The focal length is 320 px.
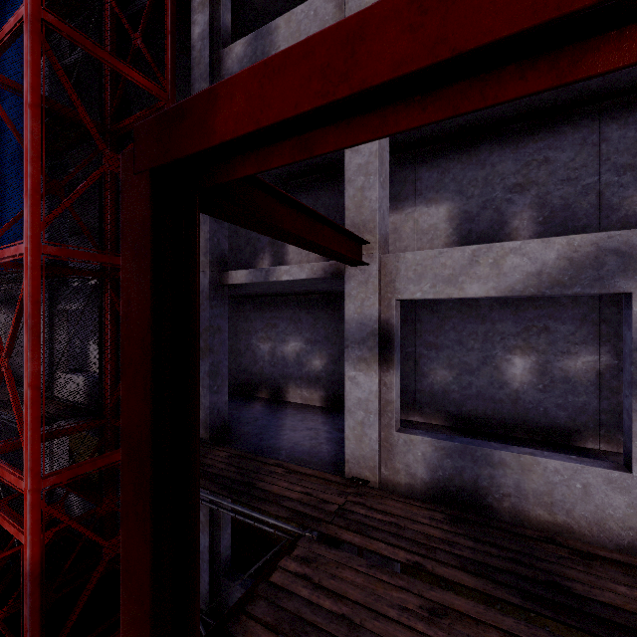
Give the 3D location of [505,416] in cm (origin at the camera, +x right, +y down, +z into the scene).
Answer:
(468, 246, 798)

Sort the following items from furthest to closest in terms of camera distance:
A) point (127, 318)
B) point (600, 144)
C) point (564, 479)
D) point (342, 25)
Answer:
point (600, 144) > point (564, 479) > point (127, 318) > point (342, 25)

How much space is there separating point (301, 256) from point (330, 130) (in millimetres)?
9281

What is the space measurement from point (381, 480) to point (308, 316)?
6255 millimetres

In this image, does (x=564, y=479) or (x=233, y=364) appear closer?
(x=564, y=479)

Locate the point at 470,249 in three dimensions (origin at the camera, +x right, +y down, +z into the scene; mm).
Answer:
(2262, -1031, 4746)

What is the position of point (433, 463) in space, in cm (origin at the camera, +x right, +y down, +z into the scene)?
(181, 228, 500)

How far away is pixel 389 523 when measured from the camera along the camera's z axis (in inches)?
163

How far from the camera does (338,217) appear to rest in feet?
33.6

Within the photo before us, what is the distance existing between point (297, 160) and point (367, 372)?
13.4ft

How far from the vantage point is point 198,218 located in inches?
90.1

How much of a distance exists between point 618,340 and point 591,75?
8.06m

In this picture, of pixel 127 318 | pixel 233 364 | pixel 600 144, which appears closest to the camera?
pixel 127 318

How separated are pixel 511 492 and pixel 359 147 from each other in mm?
5813

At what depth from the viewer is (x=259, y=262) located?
38.9ft

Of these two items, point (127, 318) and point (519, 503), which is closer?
point (127, 318)

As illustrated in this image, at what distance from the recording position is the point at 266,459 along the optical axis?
6000 millimetres

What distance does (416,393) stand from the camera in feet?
29.7

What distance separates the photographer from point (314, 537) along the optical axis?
3.92m

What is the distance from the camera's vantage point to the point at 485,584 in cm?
320

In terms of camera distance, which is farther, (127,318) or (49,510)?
(49,510)

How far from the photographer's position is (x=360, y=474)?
544 centimetres

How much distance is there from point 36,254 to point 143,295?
5.01 metres
